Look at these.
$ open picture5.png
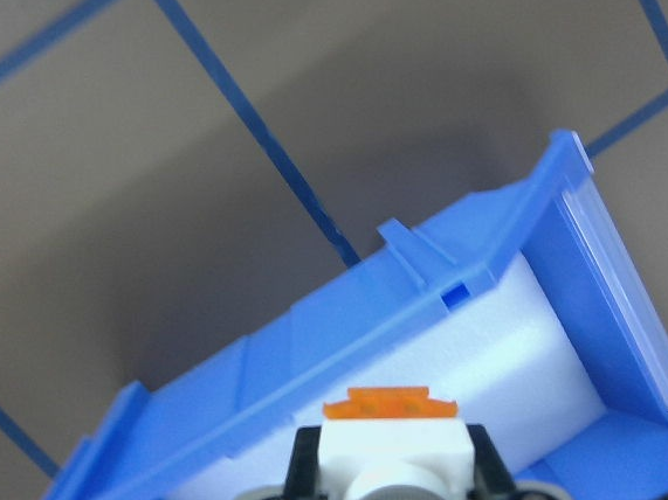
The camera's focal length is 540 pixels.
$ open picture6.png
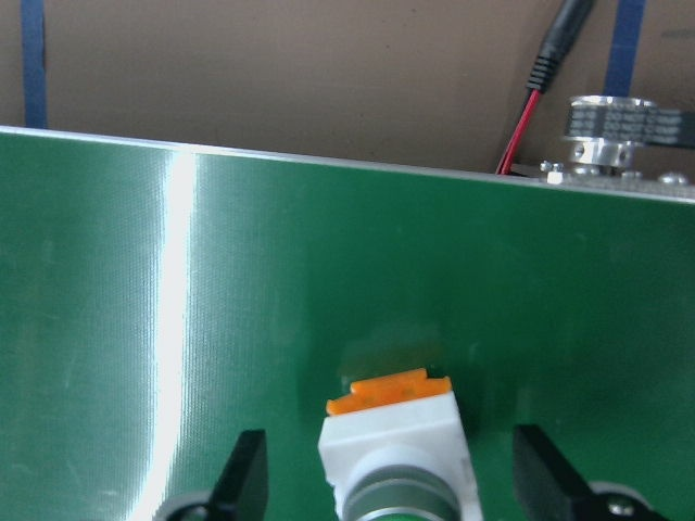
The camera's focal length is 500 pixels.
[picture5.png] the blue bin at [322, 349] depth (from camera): 23.4 cm.
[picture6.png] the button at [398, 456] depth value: 13.8 cm.
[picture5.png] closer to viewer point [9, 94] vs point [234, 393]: Point [234, 393].
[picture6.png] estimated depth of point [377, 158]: 21.1 cm.
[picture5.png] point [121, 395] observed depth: 34.7 cm.
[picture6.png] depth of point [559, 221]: 14.7 cm.
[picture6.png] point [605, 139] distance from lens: 16.4 cm.
